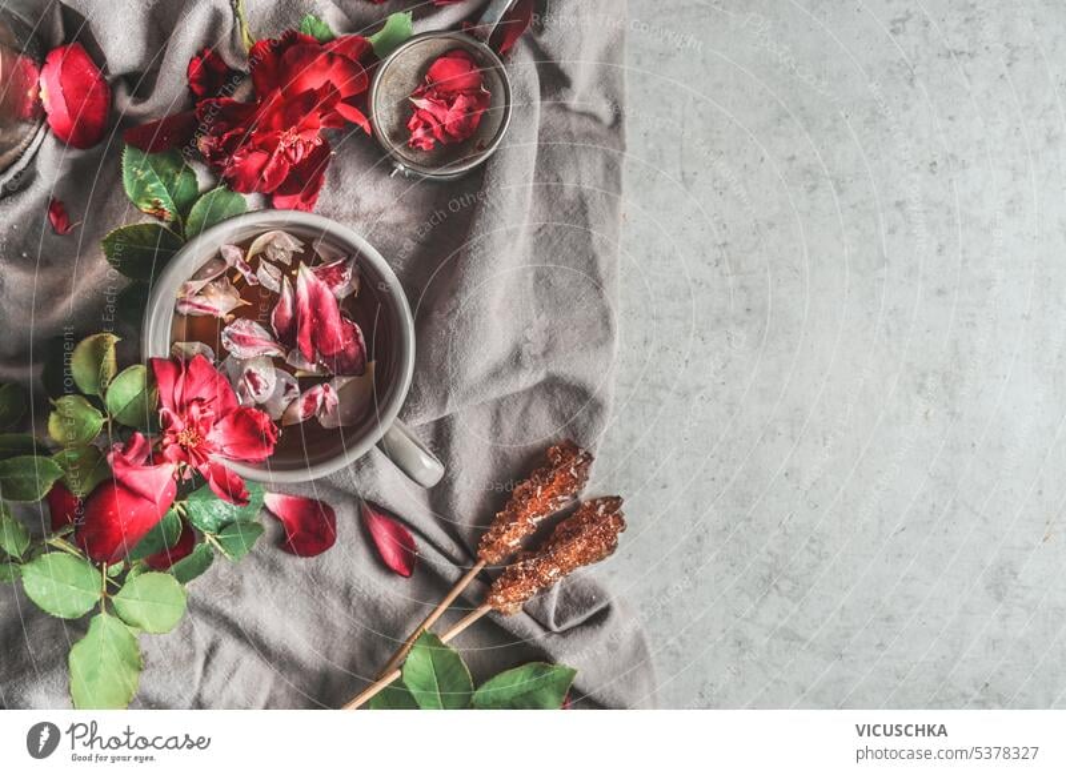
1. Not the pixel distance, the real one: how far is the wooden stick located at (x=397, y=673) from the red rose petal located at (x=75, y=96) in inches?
Roughly 9.8 in in a straight line.
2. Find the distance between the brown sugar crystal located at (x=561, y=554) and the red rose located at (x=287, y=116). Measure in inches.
Approximately 7.6 in.
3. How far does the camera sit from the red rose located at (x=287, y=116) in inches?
Depth: 21.0 in.
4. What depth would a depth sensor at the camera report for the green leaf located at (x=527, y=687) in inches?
Its depth is about 21.8 in.
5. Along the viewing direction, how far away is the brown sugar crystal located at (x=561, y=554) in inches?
It's 21.5 in away.
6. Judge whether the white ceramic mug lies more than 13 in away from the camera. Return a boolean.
true
